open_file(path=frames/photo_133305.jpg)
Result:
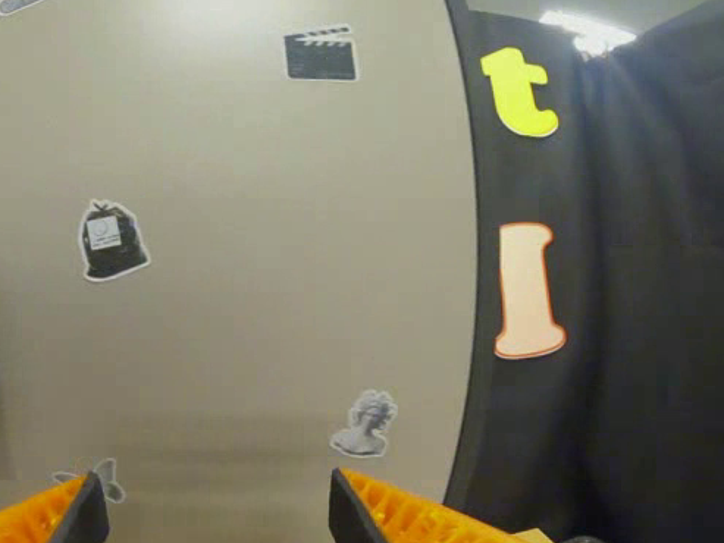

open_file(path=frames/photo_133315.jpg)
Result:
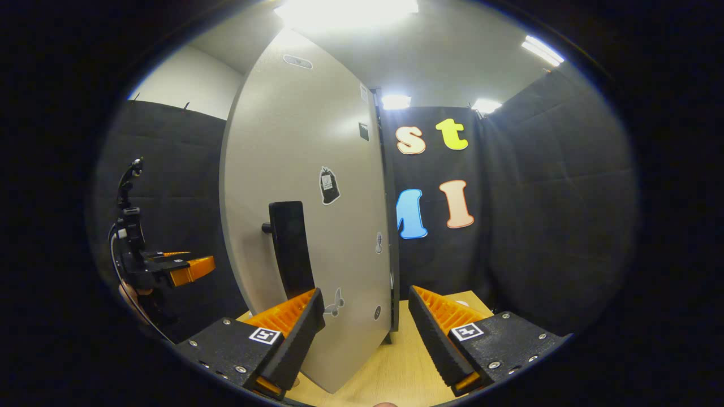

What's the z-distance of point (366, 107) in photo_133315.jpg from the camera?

35.3 cm

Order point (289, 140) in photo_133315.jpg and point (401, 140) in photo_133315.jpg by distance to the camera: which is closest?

Point (289, 140) in photo_133315.jpg

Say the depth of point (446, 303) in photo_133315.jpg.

10.1 cm

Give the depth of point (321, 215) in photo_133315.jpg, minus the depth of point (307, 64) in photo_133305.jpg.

-7.8 cm

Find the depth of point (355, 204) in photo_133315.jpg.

28.0 cm

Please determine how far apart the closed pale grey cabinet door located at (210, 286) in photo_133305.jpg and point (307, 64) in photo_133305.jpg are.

17.8 cm

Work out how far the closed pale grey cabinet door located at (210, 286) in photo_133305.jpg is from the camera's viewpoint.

27.3 cm

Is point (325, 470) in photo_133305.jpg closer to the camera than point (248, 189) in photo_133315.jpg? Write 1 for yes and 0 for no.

0

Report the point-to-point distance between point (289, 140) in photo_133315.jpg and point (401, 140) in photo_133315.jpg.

104.1 cm

